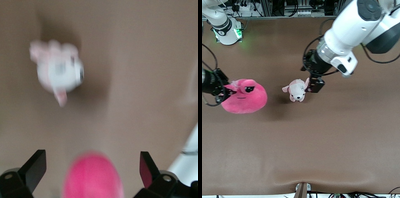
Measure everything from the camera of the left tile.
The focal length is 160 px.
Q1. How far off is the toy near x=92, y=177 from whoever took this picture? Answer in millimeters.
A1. The toy near x=92, y=177 has a depth from the camera of 290 mm.

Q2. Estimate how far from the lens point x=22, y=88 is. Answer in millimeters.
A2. From the lens, point x=22, y=88 is about 571 mm away.

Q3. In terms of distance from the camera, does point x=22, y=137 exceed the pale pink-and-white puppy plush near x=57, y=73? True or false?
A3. True

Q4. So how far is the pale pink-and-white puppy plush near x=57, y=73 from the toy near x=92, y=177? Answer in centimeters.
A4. A straight line from the pale pink-and-white puppy plush near x=57, y=73 to the toy near x=92, y=177 would be 25.2 cm long.

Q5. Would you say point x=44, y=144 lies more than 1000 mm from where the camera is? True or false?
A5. False

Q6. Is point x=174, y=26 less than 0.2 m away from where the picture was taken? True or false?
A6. False

